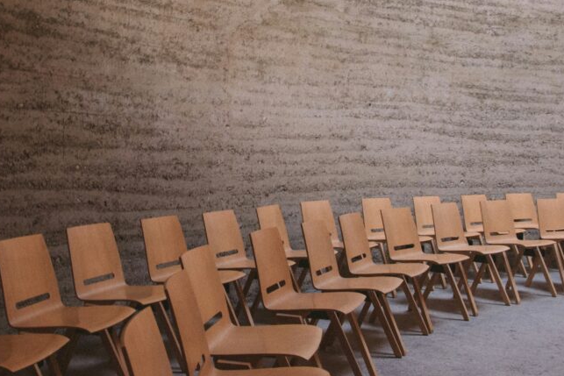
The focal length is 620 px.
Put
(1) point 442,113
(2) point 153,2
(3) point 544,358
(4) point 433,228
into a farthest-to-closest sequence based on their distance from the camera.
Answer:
1. (1) point 442,113
2. (4) point 433,228
3. (2) point 153,2
4. (3) point 544,358

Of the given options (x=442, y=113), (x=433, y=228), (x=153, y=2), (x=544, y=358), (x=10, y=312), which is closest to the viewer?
(x=10, y=312)

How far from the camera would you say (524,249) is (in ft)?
21.8

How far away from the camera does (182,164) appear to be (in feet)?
18.1

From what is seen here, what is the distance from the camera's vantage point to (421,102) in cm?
771

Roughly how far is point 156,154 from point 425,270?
7.82ft

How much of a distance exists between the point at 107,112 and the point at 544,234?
196 inches

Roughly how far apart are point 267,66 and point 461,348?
3283 mm

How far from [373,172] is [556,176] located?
9.46 ft

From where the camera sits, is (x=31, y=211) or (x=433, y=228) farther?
(x=433, y=228)

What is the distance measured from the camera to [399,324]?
5.18m

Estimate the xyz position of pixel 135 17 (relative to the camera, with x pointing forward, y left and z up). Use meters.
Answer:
(5.17, 1.25, 1.45)

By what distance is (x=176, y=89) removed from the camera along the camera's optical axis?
549 cm

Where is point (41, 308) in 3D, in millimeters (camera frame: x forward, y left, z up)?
(3417, 1345, -679)

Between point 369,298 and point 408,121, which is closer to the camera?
point 369,298

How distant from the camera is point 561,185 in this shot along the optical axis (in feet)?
28.2

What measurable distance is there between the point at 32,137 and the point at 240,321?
2348mm

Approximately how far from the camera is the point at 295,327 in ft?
10.00

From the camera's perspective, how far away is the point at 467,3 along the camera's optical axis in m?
8.05

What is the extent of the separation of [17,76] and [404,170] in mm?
4692

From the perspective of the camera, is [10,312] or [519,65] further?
[519,65]

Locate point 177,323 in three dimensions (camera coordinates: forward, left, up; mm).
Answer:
(2018, 340, -440)

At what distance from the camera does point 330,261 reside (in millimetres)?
4308
